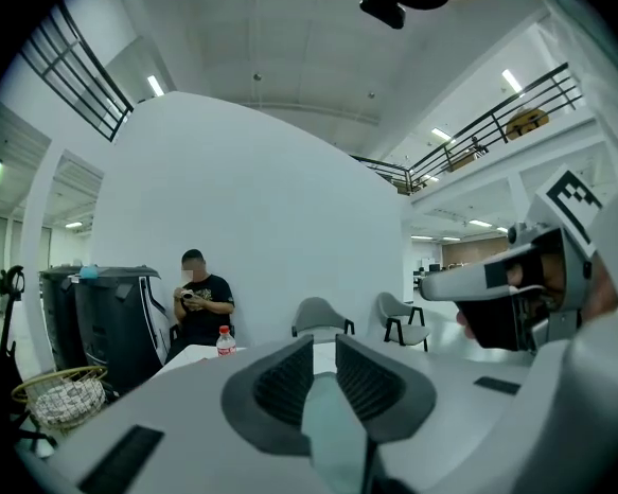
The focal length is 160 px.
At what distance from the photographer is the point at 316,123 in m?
4.678

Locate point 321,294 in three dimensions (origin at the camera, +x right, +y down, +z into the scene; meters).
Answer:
(0.118, 0.447, 1.467)

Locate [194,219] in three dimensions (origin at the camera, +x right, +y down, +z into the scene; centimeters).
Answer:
(-107.6, -26.3, 134.7)

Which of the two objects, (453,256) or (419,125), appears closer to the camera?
(419,125)

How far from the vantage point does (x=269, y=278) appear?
1.410m

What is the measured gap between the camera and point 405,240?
4.530 meters

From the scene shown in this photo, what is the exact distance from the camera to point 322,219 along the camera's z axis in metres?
1.549

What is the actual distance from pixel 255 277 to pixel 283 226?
1.726 feet

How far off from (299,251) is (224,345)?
110.8 cm

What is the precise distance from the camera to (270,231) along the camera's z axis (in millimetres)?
1457

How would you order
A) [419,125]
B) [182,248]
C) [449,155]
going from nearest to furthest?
[182,248] → [449,155] → [419,125]

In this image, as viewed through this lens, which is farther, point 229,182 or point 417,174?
point 417,174

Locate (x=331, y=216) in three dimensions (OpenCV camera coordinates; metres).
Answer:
(0.218, -0.301, 1.566)

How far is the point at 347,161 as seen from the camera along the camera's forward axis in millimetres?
1672

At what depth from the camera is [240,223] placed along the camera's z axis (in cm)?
141.9

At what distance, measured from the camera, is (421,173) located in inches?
152.09

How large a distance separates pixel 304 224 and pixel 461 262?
8.319 m

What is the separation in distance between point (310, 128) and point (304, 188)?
4.851m

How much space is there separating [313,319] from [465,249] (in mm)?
8383

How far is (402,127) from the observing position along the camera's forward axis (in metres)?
3.723

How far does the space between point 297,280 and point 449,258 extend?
8.511 meters

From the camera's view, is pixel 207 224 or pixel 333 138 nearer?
pixel 207 224

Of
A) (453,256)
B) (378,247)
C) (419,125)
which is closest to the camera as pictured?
(378,247)
